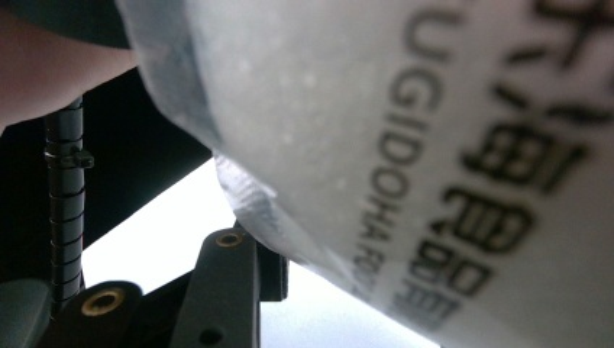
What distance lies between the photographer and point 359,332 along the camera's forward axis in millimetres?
196

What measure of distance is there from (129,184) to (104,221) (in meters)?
0.051

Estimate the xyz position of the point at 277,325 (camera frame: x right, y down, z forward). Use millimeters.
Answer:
(-20, 105, 216)

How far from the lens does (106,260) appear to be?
323 mm

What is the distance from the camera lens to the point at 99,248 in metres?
0.341

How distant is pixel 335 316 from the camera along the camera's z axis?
20.7 centimetres

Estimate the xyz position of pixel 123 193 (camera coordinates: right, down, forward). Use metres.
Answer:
(-0.228, 0.025, 0.391)

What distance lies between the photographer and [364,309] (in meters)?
0.205

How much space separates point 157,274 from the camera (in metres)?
0.286

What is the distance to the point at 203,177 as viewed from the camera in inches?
14.50

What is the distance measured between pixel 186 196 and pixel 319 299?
0.208m

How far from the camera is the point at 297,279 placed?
0.236 metres

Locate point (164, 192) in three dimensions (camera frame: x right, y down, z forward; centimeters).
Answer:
(-16.9, 2.2, 37.4)

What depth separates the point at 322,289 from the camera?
0.732ft

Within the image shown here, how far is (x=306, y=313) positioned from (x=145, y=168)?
0.295 metres
